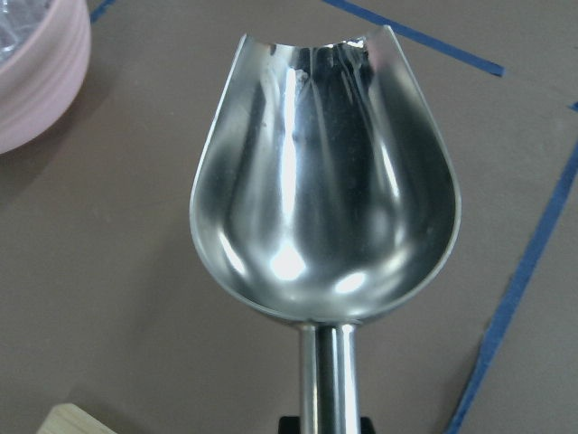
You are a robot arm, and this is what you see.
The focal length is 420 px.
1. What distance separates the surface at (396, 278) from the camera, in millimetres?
~142 mm.
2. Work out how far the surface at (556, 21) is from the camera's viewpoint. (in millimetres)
~337 mm.
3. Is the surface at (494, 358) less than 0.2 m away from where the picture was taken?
No.
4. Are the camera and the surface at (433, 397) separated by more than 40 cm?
No.
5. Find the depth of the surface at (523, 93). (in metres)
~0.31 m.
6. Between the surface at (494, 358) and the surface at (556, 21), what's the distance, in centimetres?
~28 cm.
